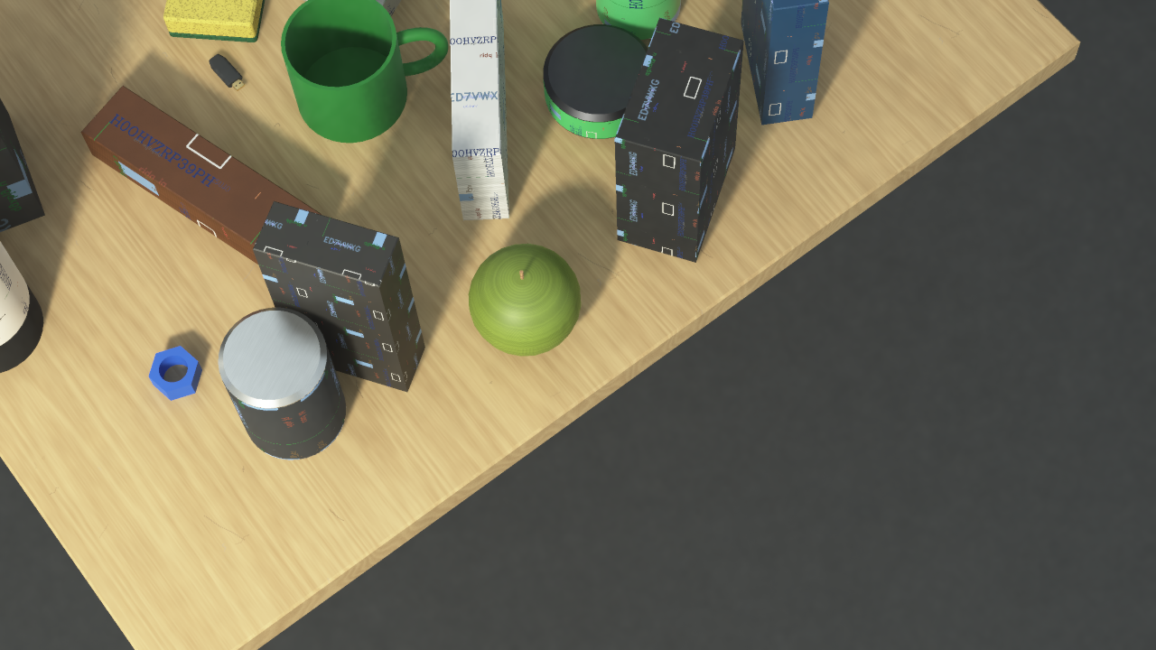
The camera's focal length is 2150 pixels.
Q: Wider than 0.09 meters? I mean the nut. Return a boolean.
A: False
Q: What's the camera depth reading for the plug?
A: Around 1.7 meters.
